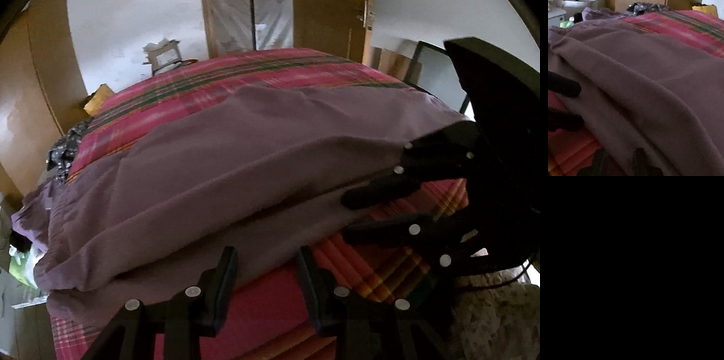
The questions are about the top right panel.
Compared with the spot at (603,25), is the cloth at (676,100) closer to the camera? Write 1 for yes and 0 for no.
Answer: 1
Give the depth of the spot at (712,8) relative to the camera.
Answer: 1291 millimetres
Which of the spot at (624,6) and the spot at (664,73) is at the greater distance from the camera?
Answer: The spot at (624,6)
